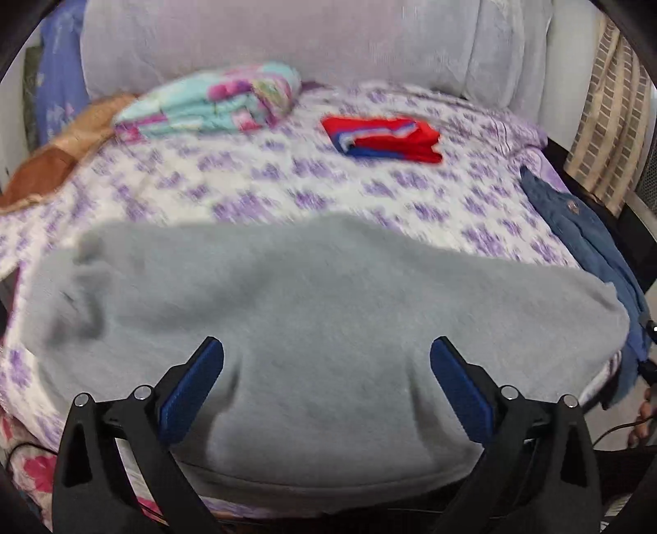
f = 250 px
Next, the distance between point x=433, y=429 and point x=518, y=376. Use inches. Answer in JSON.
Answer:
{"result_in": 4.3}
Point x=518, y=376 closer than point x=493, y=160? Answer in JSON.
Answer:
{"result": true}
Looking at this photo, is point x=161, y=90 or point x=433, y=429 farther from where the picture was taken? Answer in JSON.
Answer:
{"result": "point x=161, y=90"}
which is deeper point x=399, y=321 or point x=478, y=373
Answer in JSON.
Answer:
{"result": "point x=399, y=321"}
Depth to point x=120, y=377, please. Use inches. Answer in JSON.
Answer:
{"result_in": 4.7}
